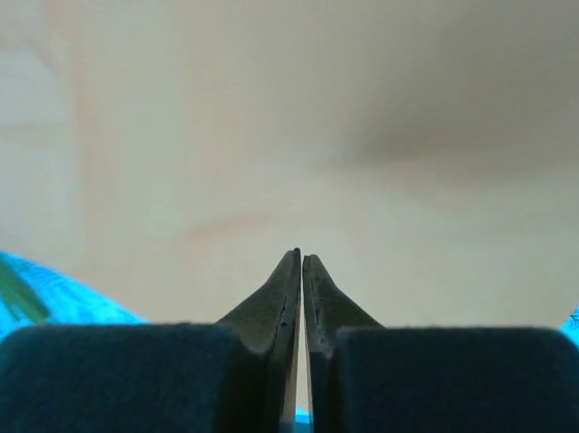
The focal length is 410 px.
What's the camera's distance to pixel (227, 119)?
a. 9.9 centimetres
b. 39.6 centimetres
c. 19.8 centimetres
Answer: c.
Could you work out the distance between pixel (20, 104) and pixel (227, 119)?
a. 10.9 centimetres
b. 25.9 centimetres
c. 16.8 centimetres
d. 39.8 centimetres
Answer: c.
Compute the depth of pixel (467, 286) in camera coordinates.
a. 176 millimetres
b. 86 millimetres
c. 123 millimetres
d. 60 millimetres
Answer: a.
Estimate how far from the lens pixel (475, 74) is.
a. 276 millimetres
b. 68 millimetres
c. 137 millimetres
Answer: c.
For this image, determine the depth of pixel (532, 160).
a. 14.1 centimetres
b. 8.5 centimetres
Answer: a.
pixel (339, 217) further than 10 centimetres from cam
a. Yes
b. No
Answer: a.
